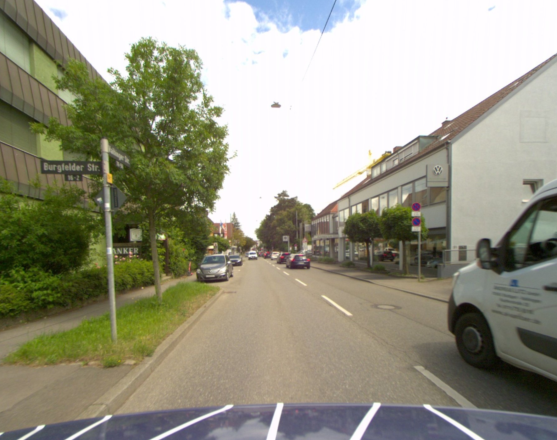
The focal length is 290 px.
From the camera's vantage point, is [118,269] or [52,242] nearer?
[52,242]

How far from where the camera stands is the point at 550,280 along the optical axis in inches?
98.7

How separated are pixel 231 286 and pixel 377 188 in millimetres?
16745

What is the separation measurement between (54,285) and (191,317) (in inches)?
131

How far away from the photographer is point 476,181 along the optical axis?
15709 millimetres

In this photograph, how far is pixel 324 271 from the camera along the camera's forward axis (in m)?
21.8

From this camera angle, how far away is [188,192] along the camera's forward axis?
243 inches

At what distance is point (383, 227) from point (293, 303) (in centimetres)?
922

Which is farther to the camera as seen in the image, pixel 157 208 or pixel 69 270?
pixel 69 270

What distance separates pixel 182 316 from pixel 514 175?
18.3 m

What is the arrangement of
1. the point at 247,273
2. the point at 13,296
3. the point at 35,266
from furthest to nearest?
the point at 247,273 → the point at 35,266 → the point at 13,296

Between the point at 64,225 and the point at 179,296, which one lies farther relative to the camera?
the point at 179,296

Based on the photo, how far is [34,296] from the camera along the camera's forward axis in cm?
654

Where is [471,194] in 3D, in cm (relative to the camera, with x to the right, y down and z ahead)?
(1040, -128, 1562)

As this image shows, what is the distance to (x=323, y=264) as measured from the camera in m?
27.9

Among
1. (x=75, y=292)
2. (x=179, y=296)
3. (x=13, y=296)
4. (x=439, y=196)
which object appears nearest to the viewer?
(x=13, y=296)

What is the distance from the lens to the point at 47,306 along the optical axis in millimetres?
6626

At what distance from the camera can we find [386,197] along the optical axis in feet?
87.0

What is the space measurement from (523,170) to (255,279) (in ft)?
52.8

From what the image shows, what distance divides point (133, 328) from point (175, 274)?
43.2ft

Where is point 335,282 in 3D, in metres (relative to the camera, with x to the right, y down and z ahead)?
(2.96, 3.23, 14.36)

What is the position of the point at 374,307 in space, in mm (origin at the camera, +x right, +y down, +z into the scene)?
(2801, 2549, 7989)

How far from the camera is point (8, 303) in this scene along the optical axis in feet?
19.2
